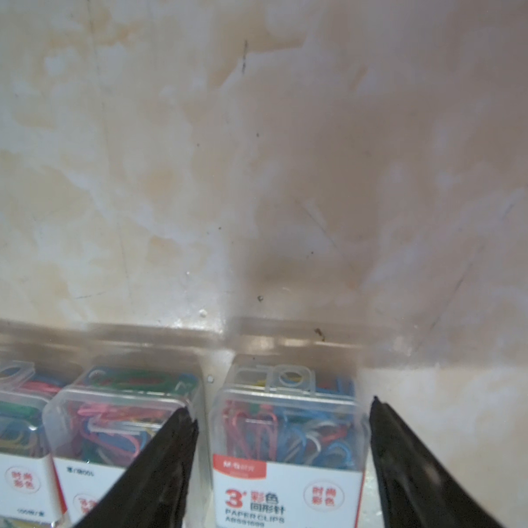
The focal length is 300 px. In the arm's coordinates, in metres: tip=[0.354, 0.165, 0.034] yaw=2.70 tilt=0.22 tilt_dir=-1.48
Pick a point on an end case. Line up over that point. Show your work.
End case: at (289, 439)
Spot straight below the gripper: (284, 418)
Error right in the picture ≈ 0.003 m
Error up in the picture ≈ -0.005 m
Picture right, in the arm's axes = (cos(yaw), sin(yaw)) = (cos(2.70), sin(2.70)) = (-0.904, 0.427)
Picture up, in the arm's axes = (-sin(yaw), cos(yaw)) = (-0.427, -0.904)
Move = error right · picture right + error up · picture up = 0.003 · (-0.904, 0.427) + (-0.005) · (-0.427, -0.904) = (-0.001, 0.006) m
New position = tip + move = (0.354, 0.165) + (-0.001, 0.006) = (0.353, 0.171) m
Distance to move = √((-0.001)² + 0.006²) = 0.006 m
Lined up before the move (within 0.02 m)? 0.006 < 0.02, so yes
